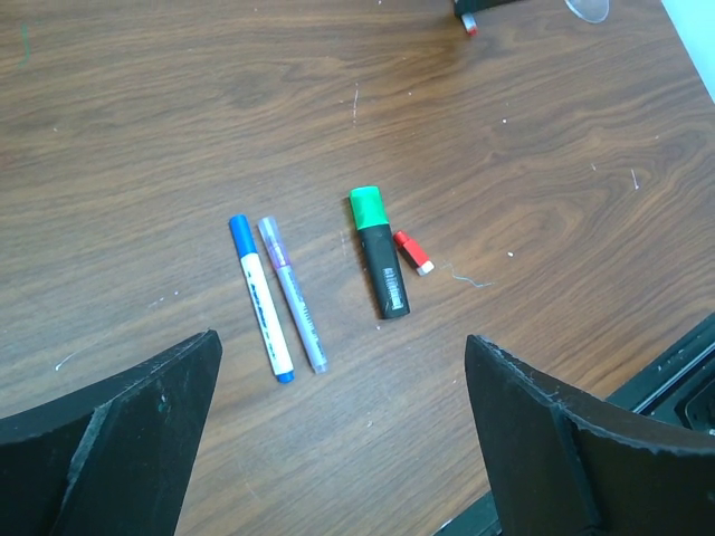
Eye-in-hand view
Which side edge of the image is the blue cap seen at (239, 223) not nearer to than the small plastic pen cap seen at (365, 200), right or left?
right
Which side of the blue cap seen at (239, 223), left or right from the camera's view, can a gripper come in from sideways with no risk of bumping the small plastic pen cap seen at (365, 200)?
left
